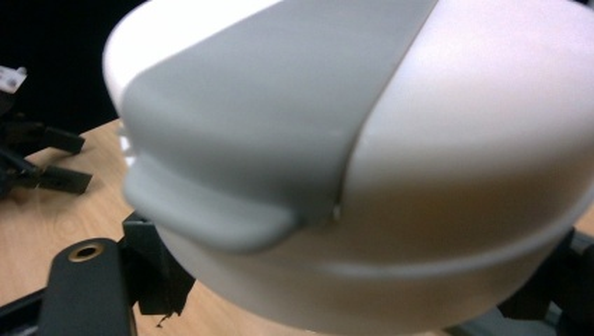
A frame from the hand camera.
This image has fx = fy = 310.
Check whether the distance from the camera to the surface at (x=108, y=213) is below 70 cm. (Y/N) Y
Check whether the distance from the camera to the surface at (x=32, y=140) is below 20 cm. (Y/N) N
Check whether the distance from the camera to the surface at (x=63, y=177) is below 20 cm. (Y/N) N
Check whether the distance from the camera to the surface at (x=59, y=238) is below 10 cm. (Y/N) N
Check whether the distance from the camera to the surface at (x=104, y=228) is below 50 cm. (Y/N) Y
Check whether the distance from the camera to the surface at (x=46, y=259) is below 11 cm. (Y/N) N
